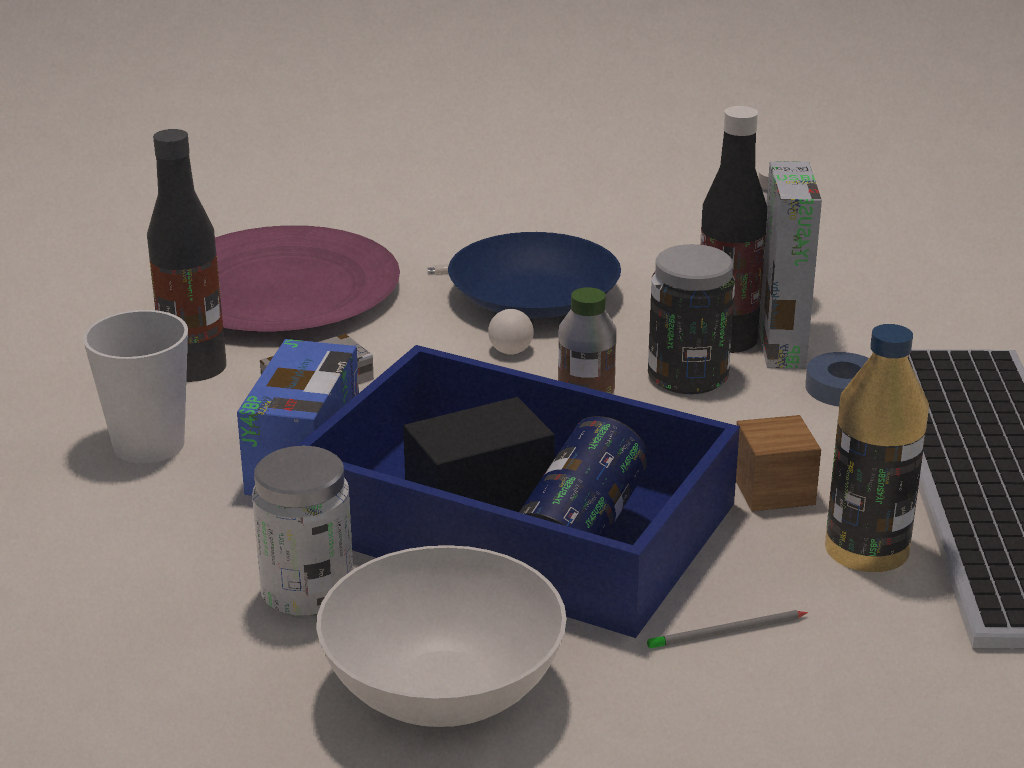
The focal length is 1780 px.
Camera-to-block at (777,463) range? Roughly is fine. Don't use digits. One hundred forty-four centimetres
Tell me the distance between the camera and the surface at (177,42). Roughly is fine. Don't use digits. Two hundred forty-seven centimetres
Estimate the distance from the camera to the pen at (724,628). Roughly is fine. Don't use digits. One hundred thirty-one centimetres
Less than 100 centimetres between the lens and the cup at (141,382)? No
